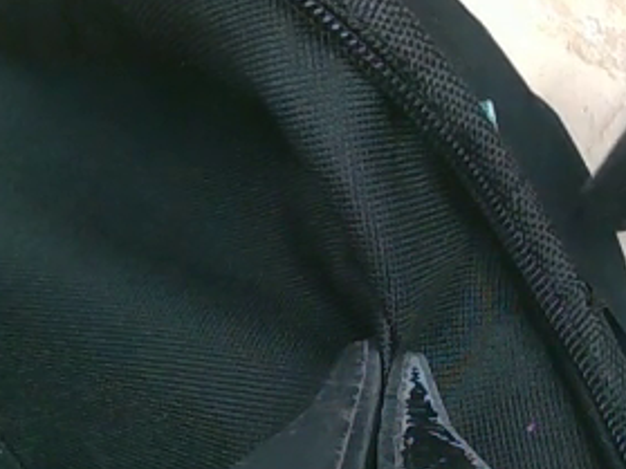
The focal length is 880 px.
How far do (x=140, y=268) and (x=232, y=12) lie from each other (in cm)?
8.3

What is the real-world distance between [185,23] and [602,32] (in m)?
0.293

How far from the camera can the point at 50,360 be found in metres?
0.232

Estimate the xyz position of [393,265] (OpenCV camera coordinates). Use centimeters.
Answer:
(1.5, 0.6, 15.6)

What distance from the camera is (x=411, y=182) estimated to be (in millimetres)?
154

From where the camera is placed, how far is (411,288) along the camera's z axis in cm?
15.7

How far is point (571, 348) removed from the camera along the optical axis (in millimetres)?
148

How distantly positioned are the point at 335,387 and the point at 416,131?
0.160 feet

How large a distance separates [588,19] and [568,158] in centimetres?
10.0

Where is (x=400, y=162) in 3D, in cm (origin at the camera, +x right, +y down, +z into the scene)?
(1.5, -1.3, 15.3)

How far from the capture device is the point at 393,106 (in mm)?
149

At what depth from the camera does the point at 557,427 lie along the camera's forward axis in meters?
0.155

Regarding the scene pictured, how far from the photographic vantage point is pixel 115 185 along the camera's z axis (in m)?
0.224

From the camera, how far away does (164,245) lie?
0.702 feet

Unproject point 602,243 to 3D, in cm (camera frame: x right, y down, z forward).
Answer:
(10.2, 0.3, 29.9)

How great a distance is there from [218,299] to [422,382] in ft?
0.287

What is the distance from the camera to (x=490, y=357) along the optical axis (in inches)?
6.19
